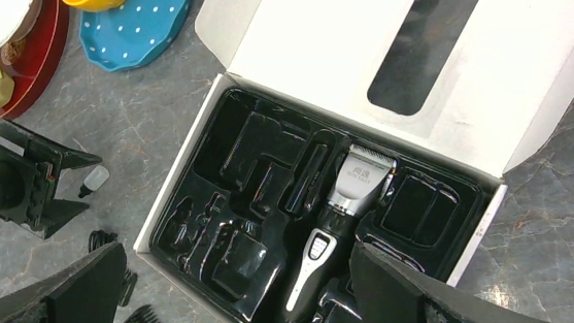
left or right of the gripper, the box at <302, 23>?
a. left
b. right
b

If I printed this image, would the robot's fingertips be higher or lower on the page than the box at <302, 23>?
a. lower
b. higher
a

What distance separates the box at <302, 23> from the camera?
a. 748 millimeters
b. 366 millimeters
b

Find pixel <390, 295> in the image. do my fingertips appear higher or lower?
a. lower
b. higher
b

